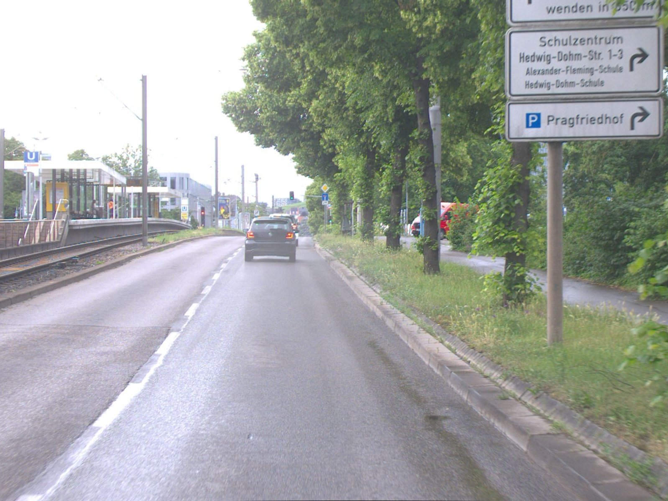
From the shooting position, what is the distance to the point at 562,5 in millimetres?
15573

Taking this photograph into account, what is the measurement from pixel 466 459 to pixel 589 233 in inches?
1031

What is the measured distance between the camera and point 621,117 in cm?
1540

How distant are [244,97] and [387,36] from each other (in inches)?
1680

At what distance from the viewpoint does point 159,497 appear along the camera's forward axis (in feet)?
27.8

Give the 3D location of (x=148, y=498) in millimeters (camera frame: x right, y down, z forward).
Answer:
(-1095, 1456, 8488)

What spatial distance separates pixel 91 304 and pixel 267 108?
163 ft

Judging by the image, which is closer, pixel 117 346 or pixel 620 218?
pixel 117 346

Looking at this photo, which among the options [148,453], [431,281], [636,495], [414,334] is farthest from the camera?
[431,281]

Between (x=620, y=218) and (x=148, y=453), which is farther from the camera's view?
(x=620, y=218)

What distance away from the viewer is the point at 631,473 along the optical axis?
8438 mm

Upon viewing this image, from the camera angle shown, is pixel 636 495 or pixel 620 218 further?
pixel 620 218

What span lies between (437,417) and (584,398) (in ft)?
6.46

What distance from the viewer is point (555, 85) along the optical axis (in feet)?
51.1

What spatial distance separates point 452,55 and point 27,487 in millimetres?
23049

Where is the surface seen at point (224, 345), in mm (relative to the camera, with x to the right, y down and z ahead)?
(-1405, 1205, 18361)

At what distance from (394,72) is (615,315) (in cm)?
2051

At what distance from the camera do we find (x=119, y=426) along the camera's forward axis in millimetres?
11428

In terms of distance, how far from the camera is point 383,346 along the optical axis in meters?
18.6

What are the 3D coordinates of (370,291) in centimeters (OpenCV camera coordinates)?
(76, 86, 3013)

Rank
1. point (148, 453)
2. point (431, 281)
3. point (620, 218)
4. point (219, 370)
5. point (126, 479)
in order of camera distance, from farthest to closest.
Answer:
point (620, 218)
point (431, 281)
point (219, 370)
point (148, 453)
point (126, 479)

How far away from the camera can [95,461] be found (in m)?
9.71

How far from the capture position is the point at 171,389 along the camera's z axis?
13623 mm
